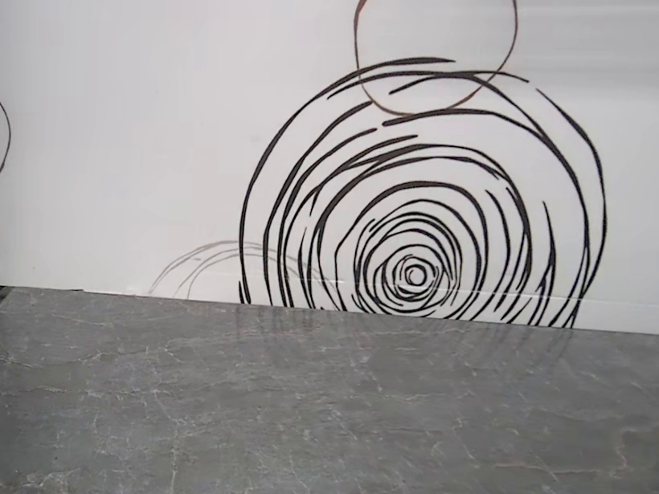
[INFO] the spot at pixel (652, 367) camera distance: 475 mm
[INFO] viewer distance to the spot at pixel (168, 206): 510 mm
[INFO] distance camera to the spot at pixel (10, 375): 347 mm
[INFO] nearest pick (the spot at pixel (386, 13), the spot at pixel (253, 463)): The spot at pixel (253, 463)
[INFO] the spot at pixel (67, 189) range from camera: 497 mm
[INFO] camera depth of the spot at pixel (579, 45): 499 mm
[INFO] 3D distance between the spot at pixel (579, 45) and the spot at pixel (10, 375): 492 mm
